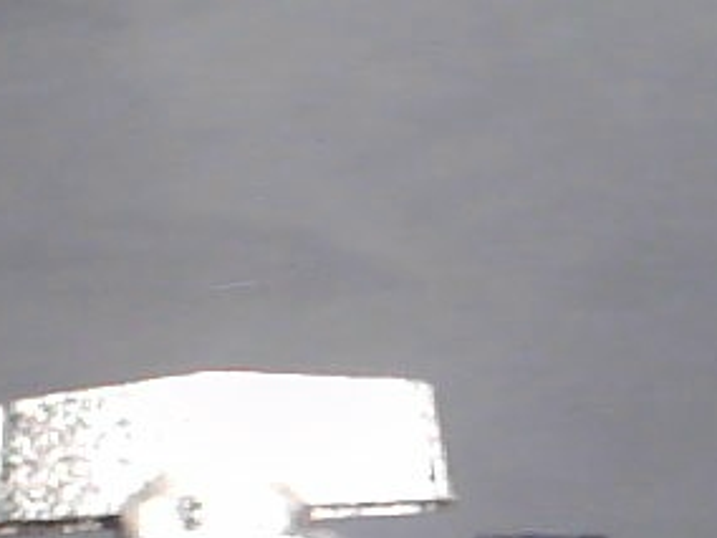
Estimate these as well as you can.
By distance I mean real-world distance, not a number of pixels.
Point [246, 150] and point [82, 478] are 21 inches apart.
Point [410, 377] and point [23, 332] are 7 inches apart.
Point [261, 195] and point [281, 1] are 6 inches apart.
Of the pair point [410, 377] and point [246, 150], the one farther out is point [246, 150].
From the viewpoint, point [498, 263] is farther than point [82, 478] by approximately 19 inches.
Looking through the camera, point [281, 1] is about 29 inches away.
